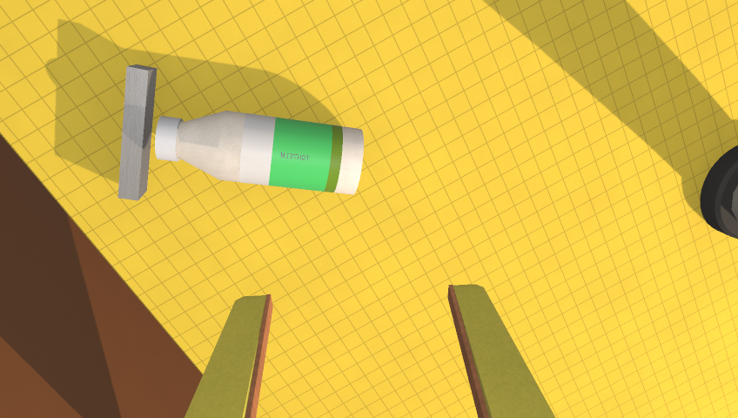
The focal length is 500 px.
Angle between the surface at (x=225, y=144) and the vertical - 76°
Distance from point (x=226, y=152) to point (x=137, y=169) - 0.070 m
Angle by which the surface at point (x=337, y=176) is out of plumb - 74°
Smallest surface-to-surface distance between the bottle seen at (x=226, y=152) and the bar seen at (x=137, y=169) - 0.010 m
